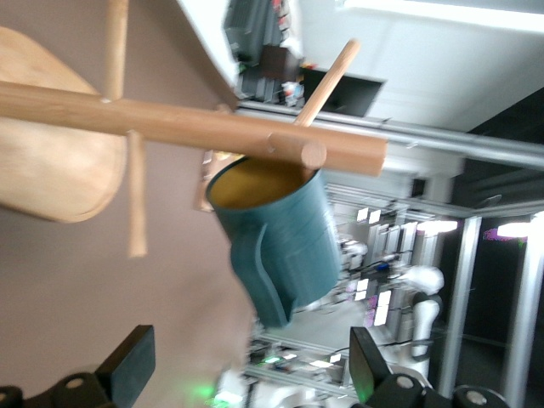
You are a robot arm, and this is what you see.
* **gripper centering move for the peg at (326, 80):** Right 1.7 inches; up 5.5 inches.
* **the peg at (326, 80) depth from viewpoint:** 8.4 inches.
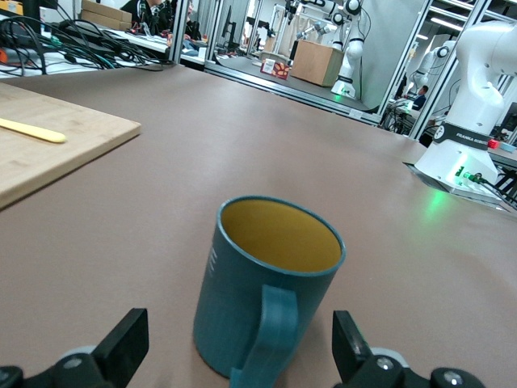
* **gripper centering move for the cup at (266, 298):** Right 0.5 inches; up 0.6 inches.
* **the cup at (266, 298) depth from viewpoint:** 5.9 inches.
